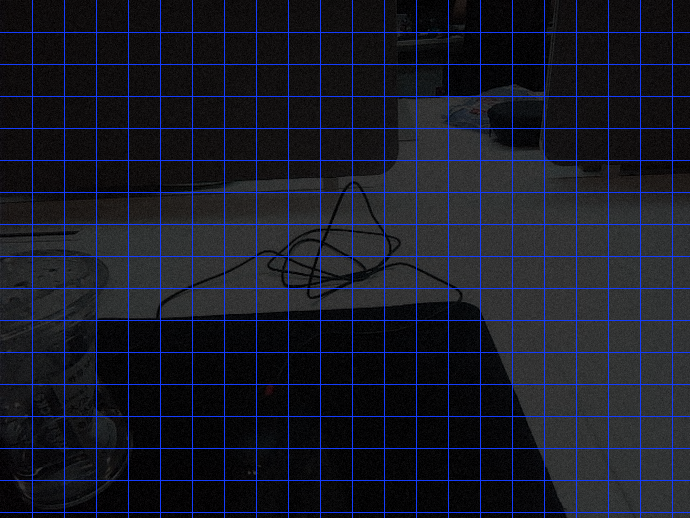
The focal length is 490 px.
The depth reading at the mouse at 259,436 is 270 millimeters.
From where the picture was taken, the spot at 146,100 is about 673 millimeters away.
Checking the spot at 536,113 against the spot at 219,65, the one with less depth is the spot at 219,65.
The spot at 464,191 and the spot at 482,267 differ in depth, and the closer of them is the spot at 482,267.
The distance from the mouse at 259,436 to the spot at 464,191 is 510 millimeters.
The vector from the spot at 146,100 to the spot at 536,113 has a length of 638 millimeters.
